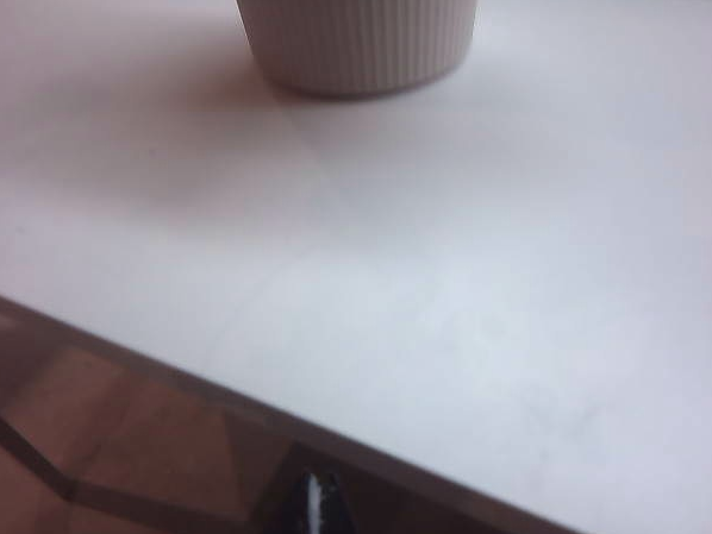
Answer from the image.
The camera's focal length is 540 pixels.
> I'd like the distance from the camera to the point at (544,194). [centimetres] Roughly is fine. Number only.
32
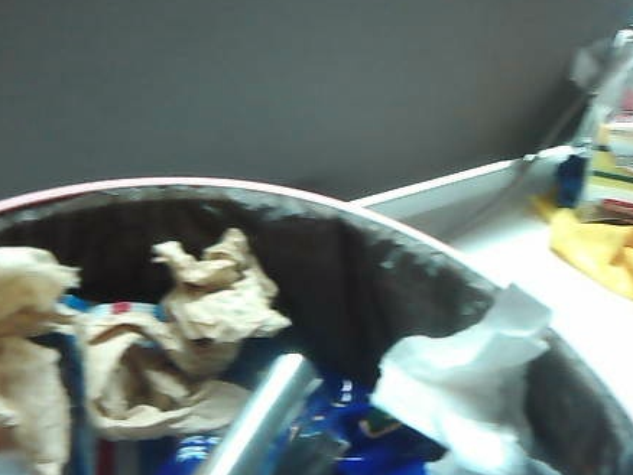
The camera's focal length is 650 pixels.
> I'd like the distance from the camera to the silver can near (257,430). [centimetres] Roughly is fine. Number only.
17
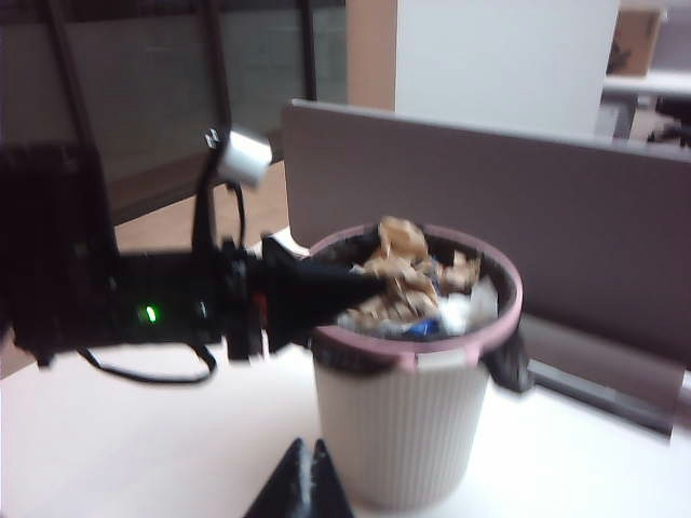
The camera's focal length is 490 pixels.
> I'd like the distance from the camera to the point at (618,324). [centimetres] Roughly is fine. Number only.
78
